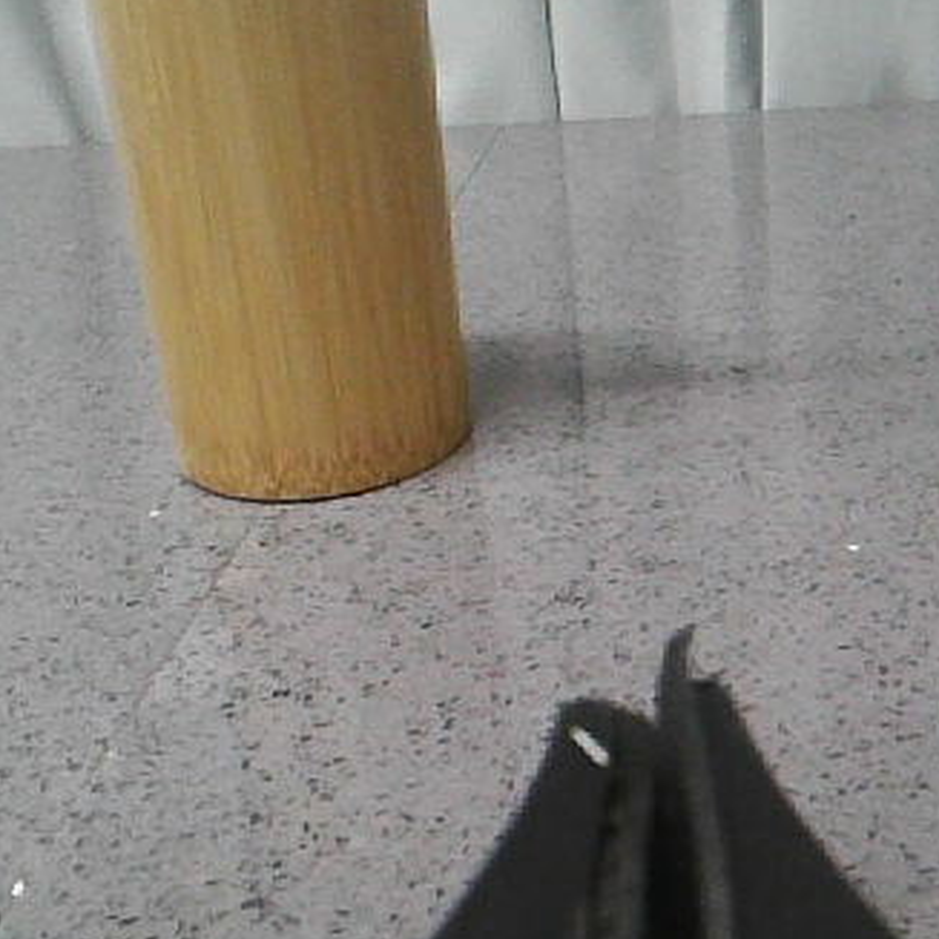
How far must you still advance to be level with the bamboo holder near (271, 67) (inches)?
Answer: 9.0 in
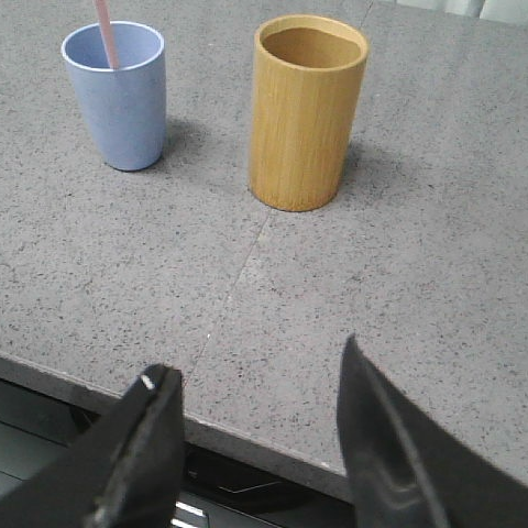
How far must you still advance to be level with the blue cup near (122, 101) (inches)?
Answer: 13.1 in
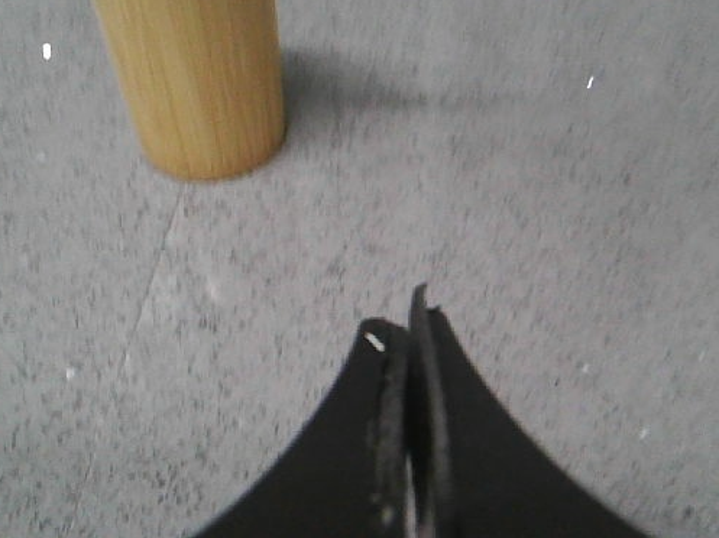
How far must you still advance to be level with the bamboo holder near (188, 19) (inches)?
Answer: 7.9 in
